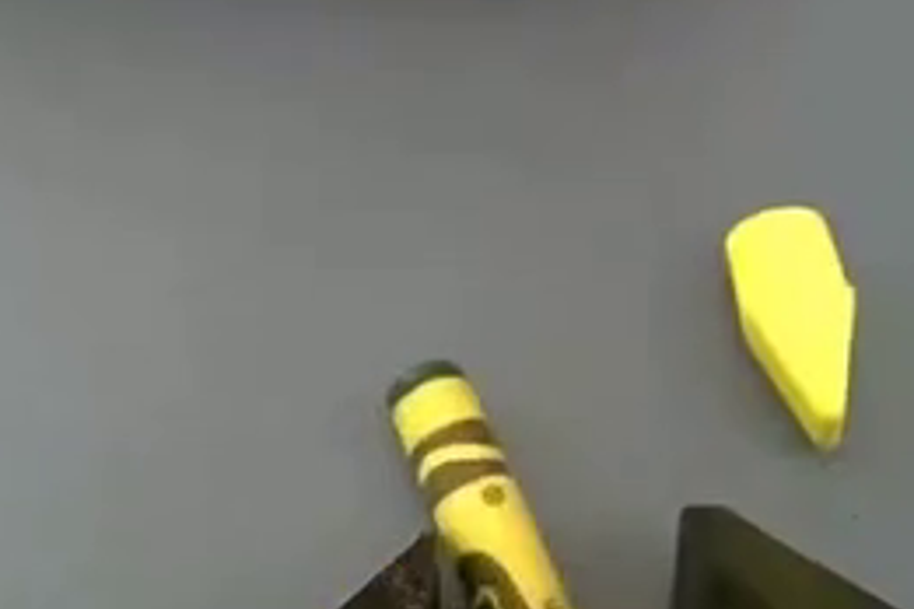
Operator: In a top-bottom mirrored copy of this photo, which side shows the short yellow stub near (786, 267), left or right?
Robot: right
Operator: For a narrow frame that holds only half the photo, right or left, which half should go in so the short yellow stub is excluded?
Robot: left
